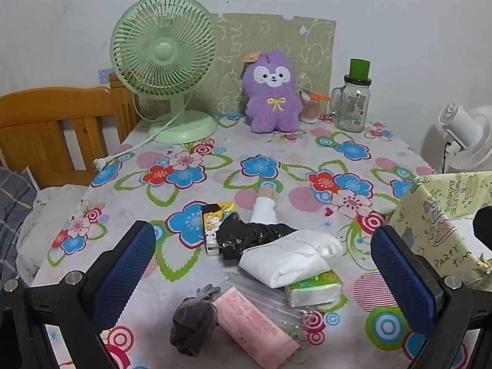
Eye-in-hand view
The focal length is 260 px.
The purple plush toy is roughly 12.8 centimetres across.
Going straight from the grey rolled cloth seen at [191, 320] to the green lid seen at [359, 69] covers 61.4 centimetres.
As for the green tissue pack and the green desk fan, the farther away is the green desk fan.
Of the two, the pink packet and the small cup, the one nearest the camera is the pink packet.
